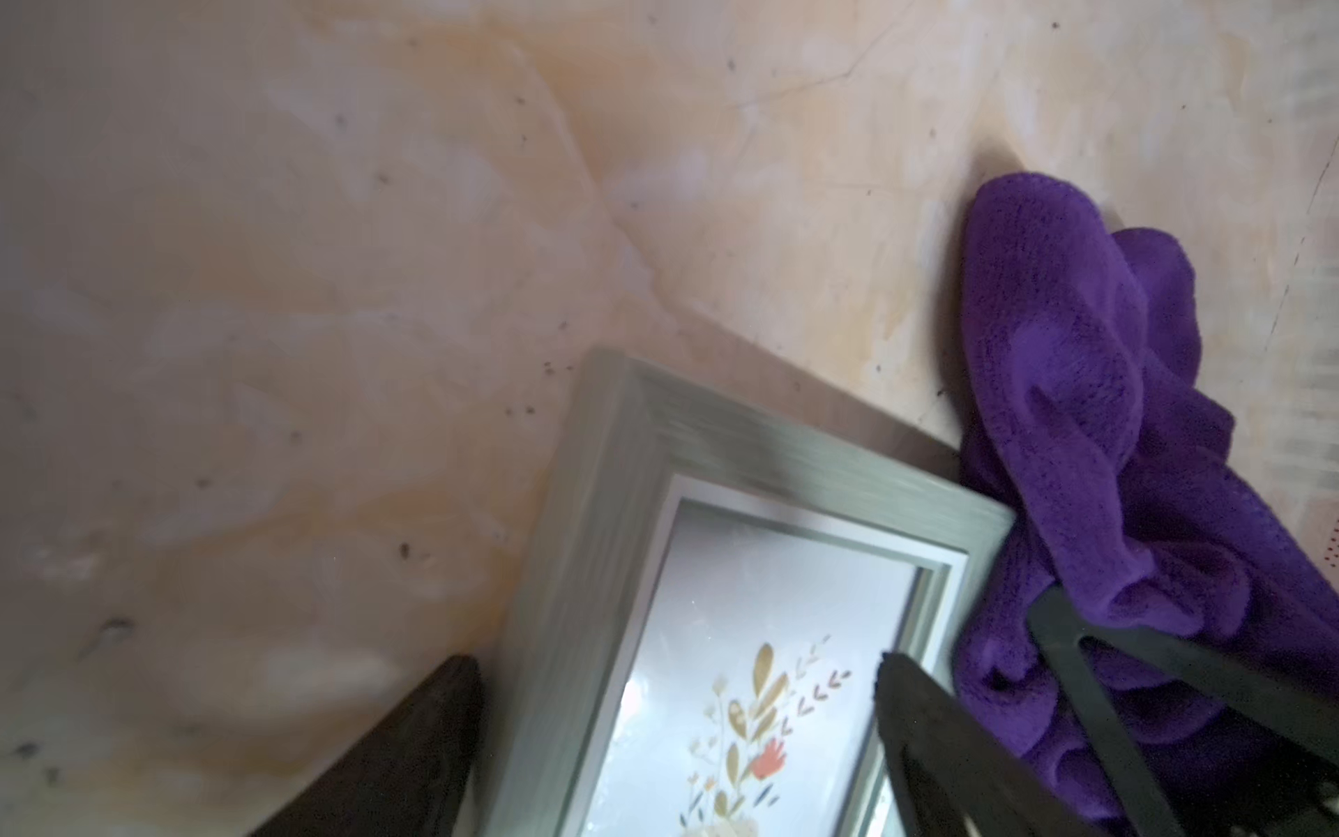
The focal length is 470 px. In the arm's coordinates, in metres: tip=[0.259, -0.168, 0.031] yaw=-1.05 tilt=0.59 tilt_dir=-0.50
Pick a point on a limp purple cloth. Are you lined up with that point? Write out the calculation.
Limp purple cloth: at (1095, 443)
Where the gripper would land: (646, 643)
Gap right in the image ≈ 0.129 m
Gap up in the image ≈ 0.034 m
Image right, in the arm's axes = (cos(yaw), sin(yaw)) = (cos(-1.05), sin(-1.05)) = (0.498, -0.867)
Image up, in the arm's axes = (-sin(yaw), cos(yaw)) = (0.867, 0.498)
Move = gap right × image right + gap up × image up = 0.129 × (0.498, -0.867) + 0.034 × (0.867, 0.498) = (0.094, -0.095) m
Goal = tip + move = (0.259, -0.168) + (0.094, -0.095) = (0.353, -0.263) m
Distance to move = √(0.094² + (-0.095)²) = 0.134 m
Lined up (within 0.02 m)? 0.134 ≥ 0.02, so no
